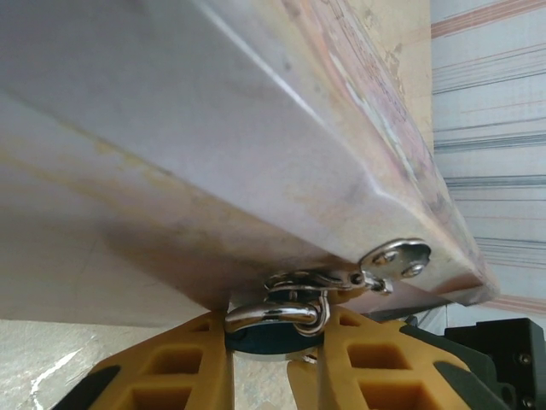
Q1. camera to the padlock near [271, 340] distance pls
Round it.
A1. Close to 8 cm.

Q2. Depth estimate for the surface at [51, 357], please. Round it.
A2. Looks like 15 cm.

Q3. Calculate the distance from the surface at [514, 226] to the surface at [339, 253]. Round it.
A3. Best guess: 68 cm.

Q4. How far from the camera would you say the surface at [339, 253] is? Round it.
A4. Maybe 7 cm.

